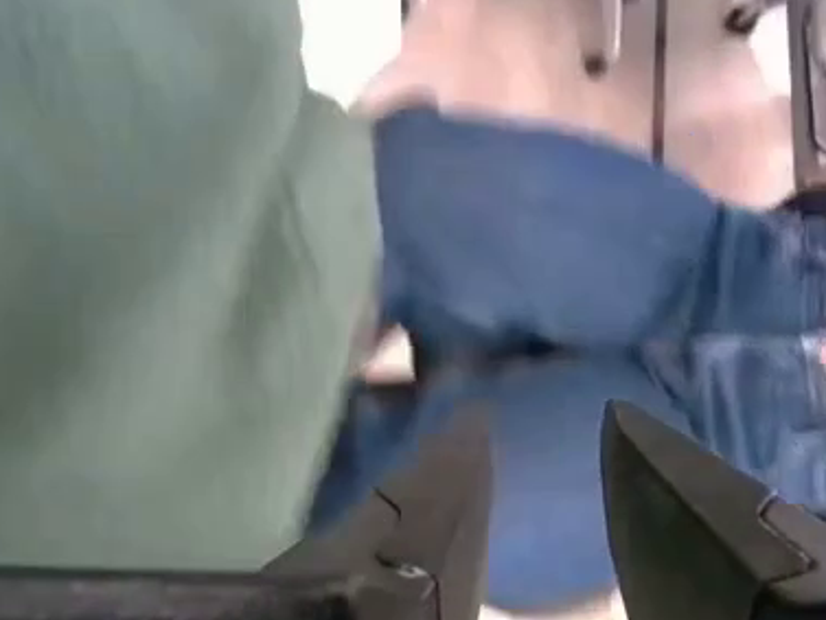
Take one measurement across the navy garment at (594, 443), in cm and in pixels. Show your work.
True size ≈ 40.0 cm
Opposite edges: (568, 604), (642, 158)
Apparent size = √((642 - 568)² + (604 - 158)²) = 452 px
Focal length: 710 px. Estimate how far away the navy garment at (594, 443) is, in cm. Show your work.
Depth = focal length · true size / apparent size = 710 · 40.0 / 452 = 62.8 cm
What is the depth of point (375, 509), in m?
0.070
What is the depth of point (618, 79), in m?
2.157
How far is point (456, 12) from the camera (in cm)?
166.9
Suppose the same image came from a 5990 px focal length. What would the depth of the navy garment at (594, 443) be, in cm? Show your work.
Depth = focal length · true size / apparent size = 5990 · 40.0 / 452 = 530.1 cm
